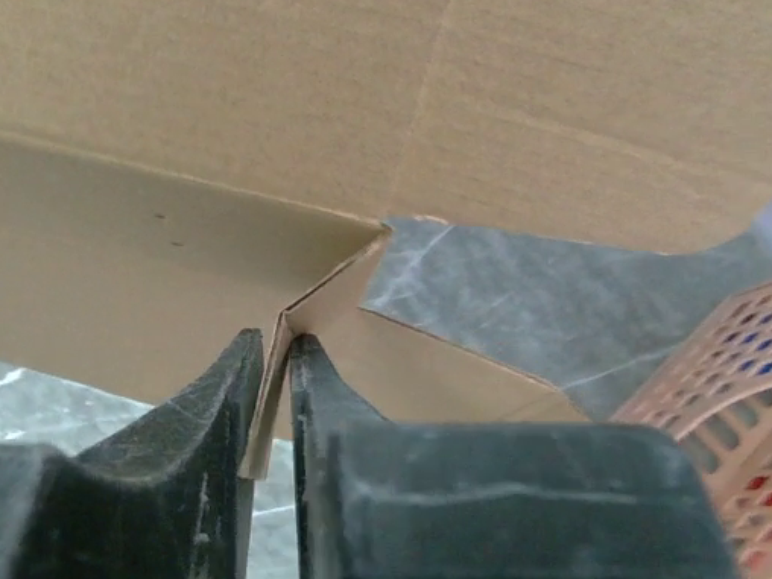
Q: tcp to the cardboard at (108, 142) along the approach axis, how far
Report lengths in millimetres. Leave out the unit.
A: 15
Q: gripper to the cardboard at (108, 142): go left or go right?
A: left
